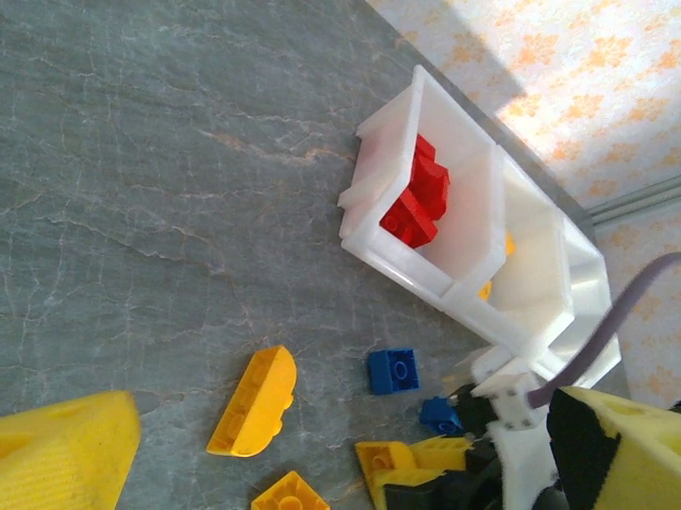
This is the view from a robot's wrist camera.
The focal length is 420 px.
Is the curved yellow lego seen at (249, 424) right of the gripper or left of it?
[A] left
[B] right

A

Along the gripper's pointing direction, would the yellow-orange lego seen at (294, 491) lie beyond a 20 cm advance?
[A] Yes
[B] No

B

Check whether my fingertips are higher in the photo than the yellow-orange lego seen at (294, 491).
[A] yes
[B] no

A

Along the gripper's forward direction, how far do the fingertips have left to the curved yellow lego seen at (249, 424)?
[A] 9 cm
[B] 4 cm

A

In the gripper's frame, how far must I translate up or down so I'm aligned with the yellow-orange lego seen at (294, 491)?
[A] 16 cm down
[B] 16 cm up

A

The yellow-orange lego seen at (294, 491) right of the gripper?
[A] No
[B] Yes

A

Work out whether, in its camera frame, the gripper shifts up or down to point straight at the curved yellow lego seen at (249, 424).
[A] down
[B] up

A

